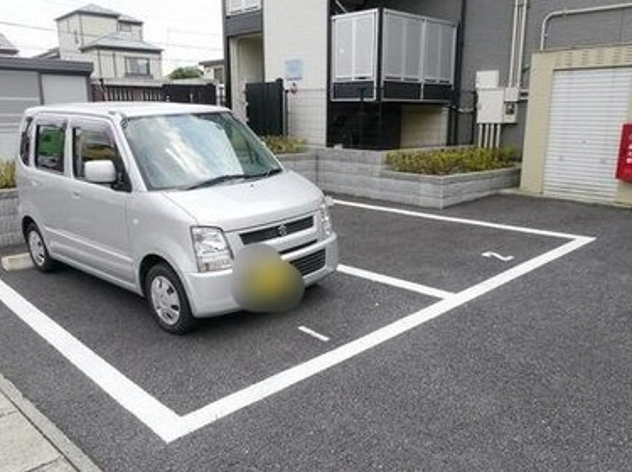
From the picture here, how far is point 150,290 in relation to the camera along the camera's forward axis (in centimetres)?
426

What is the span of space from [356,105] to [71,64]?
20.4 feet

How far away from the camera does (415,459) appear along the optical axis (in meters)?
2.65

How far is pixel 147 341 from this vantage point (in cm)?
409

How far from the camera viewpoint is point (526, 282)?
522cm

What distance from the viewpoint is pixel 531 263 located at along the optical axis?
19.1ft

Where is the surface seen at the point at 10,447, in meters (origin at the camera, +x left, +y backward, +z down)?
(1.64, -2.87, 1.14)

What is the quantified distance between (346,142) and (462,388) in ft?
31.2

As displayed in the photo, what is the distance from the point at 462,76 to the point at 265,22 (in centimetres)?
493

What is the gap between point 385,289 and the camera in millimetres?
5111

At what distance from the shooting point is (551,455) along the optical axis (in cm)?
265

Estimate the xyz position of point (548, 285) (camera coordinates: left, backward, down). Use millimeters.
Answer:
(-2249, -5119, 483)

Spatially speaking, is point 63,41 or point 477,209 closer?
point 477,209

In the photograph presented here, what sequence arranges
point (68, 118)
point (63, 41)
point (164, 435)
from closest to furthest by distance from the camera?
point (164, 435)
point (68, 118)
point (63, 41)

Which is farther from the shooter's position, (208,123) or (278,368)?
(208,123)

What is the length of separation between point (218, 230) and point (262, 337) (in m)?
0.90

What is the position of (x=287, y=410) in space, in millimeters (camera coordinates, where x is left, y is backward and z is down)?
(168, -3121, 1028)

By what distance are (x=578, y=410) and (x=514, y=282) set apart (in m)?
2.30

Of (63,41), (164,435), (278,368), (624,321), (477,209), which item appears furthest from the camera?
(63,41)

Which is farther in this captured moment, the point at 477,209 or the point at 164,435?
the point at 477,209

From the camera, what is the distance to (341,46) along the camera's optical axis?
11.3 meters

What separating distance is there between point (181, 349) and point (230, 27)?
12790mm

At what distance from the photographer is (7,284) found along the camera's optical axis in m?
5.56
